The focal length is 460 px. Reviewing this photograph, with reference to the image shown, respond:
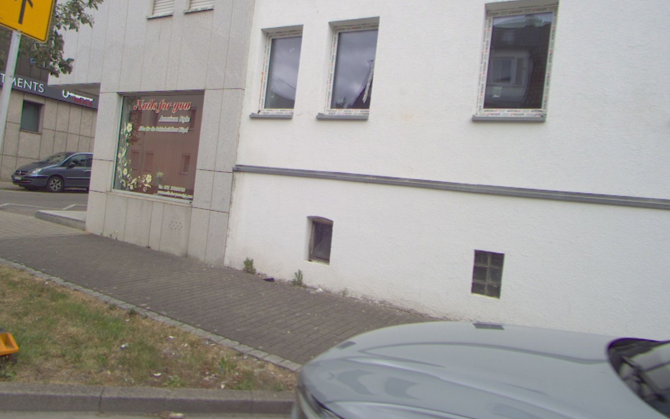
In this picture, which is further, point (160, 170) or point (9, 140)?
point (9, 140)

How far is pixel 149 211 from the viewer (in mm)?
8254

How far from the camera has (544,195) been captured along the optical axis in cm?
536

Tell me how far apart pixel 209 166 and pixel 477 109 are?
4278 mm

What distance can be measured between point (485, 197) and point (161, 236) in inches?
216

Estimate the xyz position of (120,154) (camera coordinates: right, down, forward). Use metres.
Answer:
(-4.32, -1.07, 8.99)

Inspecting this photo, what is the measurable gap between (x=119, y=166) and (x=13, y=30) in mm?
6144

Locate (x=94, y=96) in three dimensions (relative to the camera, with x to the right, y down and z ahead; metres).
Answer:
(-5.81, -2.62, 10.70)

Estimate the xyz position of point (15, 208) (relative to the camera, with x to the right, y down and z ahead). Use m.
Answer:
(-8.95, -0.03, 12.31)

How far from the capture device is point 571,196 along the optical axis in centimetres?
527

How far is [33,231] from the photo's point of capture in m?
8.65

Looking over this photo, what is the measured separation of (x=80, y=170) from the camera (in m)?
18.6

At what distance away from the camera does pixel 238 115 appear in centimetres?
733

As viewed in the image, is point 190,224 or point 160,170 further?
point 160,170

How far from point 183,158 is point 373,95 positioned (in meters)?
4.06

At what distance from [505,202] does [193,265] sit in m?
4.73

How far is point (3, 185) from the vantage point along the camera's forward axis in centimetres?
1892

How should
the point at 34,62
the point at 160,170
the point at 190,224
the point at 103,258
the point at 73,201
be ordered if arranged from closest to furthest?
the point at 34,62
the point at 103,258
the point at 190,224
the point at 160,170
the point at 73,201

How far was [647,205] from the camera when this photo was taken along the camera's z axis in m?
4.90

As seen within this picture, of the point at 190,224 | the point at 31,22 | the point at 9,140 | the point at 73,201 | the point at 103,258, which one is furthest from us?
the point at 9,140

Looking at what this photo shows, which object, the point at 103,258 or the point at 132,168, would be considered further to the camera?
the point at 132,168

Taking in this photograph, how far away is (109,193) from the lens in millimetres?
8942

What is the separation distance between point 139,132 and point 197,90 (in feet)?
6.00
